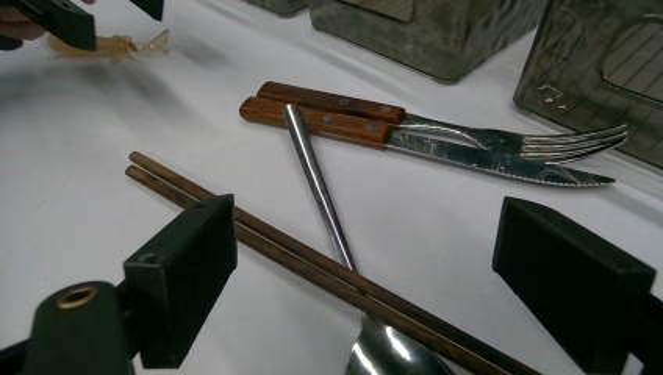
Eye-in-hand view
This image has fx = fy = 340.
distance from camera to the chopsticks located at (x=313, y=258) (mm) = 147
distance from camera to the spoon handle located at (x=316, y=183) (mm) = 176
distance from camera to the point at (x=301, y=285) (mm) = 143
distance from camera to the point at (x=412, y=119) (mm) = 195
